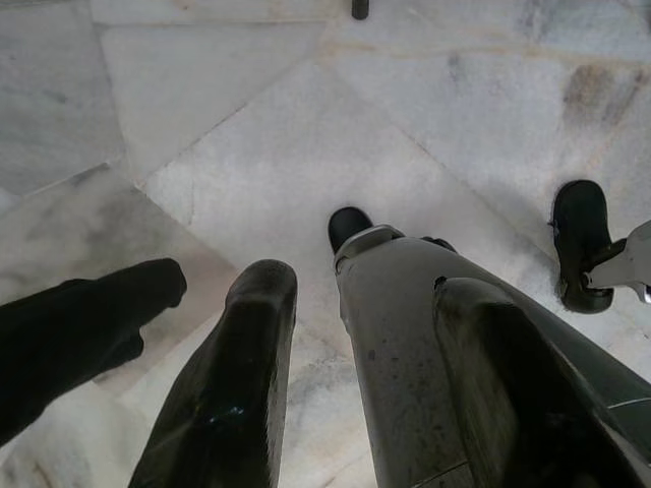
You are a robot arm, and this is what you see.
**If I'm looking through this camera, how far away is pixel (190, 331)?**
66.2 cm

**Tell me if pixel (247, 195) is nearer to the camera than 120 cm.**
yes

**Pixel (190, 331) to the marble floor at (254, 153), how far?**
30.1 cm

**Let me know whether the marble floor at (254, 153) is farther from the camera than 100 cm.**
no

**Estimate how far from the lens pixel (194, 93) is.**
61.3 cm

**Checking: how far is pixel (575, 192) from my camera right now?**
60.3 cm

